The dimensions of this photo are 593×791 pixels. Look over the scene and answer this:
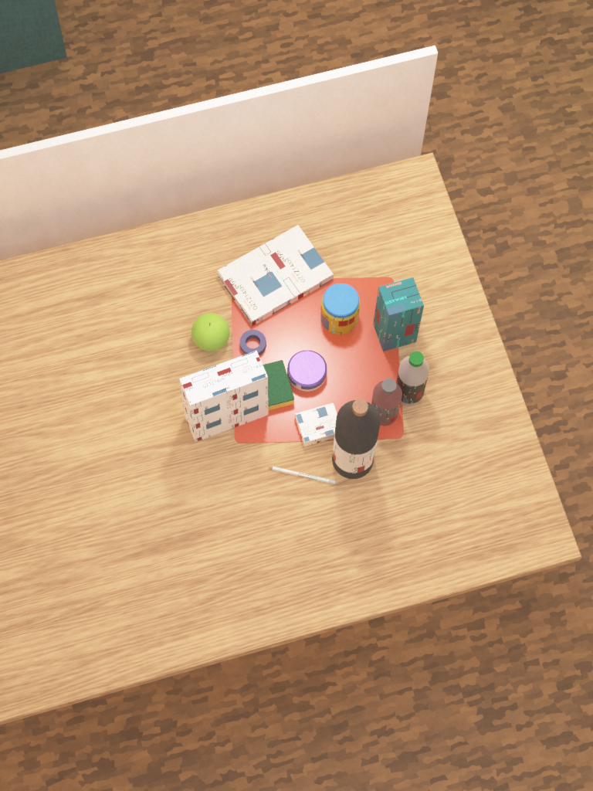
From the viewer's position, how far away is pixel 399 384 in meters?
3.261

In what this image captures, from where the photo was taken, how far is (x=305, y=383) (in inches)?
130.51

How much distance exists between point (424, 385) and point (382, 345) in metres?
0.162

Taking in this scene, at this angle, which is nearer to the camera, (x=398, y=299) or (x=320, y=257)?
(x=398, y=299)

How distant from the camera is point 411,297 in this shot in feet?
10.566

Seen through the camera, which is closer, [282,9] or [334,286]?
[334,286]

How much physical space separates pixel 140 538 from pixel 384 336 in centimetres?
66.7

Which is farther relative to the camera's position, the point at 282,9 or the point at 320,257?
the point at 282,9

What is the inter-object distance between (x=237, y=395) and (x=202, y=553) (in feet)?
1.113

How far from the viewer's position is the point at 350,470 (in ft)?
10.584

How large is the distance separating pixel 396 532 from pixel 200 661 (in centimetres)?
48.4

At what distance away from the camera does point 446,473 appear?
3.285 metres

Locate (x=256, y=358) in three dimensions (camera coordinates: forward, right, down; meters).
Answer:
(3.138, -0.080, -0.076)

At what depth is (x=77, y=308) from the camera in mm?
3414

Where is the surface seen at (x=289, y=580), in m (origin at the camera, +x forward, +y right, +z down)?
(3.195, -0.015, 0.380)

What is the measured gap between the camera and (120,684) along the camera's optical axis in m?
3.112

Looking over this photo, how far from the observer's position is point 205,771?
380.1 cm
